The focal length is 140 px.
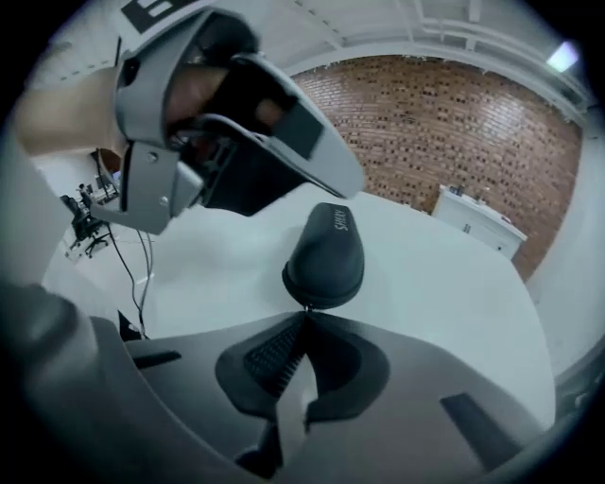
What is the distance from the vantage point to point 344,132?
1873 mm

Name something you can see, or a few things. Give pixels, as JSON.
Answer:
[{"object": "case", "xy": [325, 252]}]

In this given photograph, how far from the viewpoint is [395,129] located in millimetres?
1377

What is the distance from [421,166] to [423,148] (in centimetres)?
23.1

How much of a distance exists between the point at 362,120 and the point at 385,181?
960 millimetres

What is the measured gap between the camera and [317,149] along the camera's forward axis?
10.4 cm

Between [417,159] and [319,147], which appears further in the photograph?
[417,159]

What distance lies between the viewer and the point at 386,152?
1.615m

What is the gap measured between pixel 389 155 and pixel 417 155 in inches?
14.47

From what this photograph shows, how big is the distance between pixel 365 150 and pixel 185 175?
2381 millimetres

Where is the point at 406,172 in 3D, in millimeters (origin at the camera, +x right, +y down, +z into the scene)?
(1376, -947, 1539)

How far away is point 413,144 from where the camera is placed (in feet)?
4.324

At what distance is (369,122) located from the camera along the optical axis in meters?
1.560

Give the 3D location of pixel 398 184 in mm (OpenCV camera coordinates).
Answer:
(1321, -820, 1690)

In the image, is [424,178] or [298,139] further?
[424,178]

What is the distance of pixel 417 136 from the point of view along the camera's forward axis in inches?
48.86

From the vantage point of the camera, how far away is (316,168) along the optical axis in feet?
0.355
